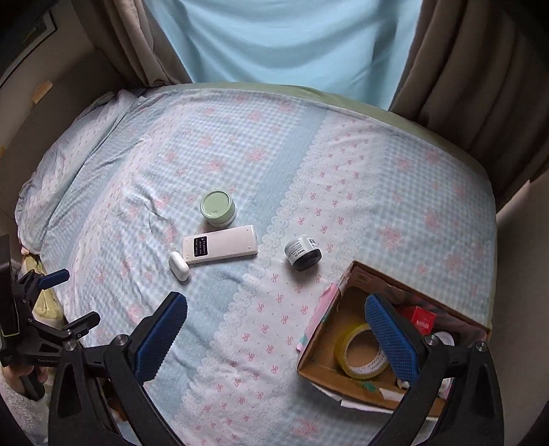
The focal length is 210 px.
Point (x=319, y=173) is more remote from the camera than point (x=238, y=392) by 14.7 centimeters.
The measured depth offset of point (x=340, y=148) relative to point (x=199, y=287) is 7.7 centimeters.
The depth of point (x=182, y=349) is 34.4 centimeters.
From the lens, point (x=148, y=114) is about 66.6 centimeters away.
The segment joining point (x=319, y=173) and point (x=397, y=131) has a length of 27.9 centimeters.
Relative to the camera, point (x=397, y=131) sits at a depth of 45.6 centimeters.
